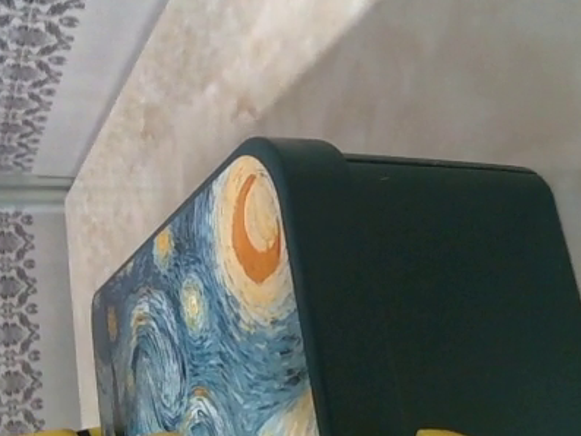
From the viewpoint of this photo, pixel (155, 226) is 40.9 cm away.
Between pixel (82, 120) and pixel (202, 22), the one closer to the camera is pixel (202, 22).
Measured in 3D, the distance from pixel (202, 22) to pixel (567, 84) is 23.9 cm.
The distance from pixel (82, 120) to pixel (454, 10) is 53.3 cm.
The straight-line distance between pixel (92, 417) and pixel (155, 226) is 31.6 cm.
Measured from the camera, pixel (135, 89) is 45.0 cm away.
